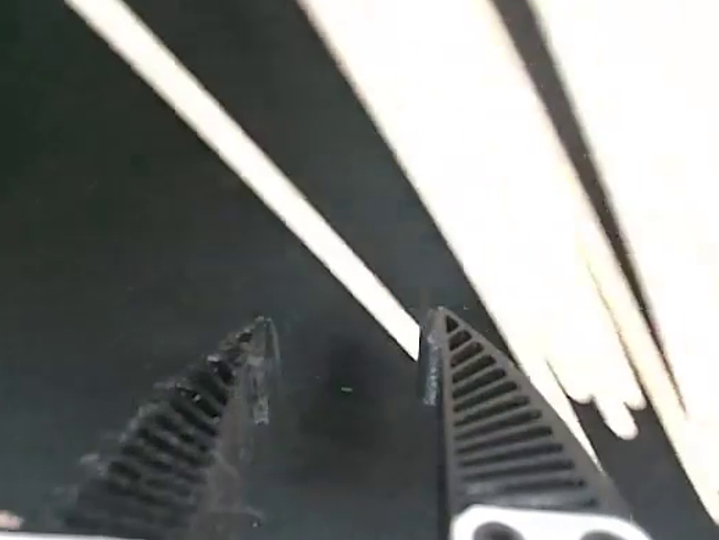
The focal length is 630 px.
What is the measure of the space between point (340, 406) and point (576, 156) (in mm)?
84

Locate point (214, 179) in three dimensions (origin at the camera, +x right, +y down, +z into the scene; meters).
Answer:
(-0.032, -0.020, 0.139)

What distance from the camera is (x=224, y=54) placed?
0.424 feet

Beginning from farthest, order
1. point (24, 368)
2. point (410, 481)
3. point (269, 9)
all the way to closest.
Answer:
point (410, 481) > point (24, 368) > point (269, 9)

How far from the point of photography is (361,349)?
0.159 meters

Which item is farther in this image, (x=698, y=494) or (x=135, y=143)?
(x=698, y=494)

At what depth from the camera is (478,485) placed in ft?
0.286

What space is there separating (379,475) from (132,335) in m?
0.077

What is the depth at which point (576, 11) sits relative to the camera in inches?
5.27

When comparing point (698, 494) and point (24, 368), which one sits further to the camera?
point (698, 494)

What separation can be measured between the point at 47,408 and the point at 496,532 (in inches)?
4.77

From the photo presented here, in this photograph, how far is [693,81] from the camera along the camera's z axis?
14.3cm

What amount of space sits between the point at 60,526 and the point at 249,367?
44mm

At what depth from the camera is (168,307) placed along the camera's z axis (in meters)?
0.149

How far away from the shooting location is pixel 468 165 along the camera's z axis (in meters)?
0.144

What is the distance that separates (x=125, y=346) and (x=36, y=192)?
42 mm

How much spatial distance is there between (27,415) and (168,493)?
0.089 m

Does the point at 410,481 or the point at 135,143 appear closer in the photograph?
the point at 135,143

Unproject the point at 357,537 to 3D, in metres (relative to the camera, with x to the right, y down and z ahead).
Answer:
(-0.001, 0.076, 0.183)

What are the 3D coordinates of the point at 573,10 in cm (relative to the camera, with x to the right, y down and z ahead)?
(4.5, -5.4, 13.4)

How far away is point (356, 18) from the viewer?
0.129 metres

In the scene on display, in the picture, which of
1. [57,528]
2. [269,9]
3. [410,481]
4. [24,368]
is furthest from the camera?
[410,481]

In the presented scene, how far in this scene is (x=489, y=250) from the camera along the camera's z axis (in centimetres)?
15.3
